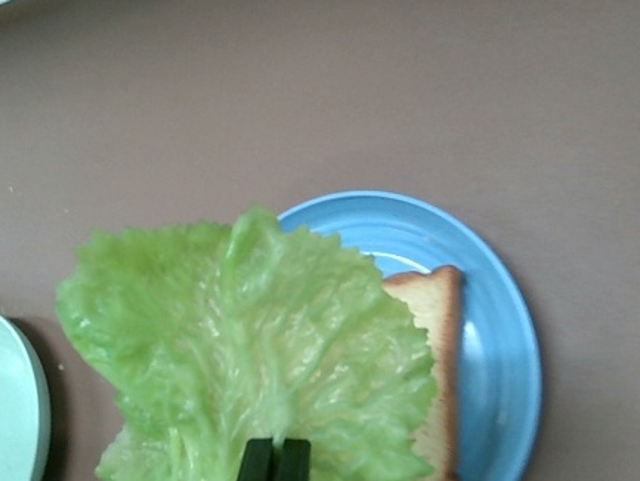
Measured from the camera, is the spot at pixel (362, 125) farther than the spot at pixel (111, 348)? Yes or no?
Yes.
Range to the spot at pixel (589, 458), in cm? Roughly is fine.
26 cm.
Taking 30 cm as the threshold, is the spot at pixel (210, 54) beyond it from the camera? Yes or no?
Yes.
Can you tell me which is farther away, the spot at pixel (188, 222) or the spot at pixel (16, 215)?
The spot at pixel (16, 215).
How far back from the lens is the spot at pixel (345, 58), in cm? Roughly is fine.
38 cm.
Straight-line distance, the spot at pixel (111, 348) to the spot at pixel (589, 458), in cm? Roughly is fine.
22 cm.
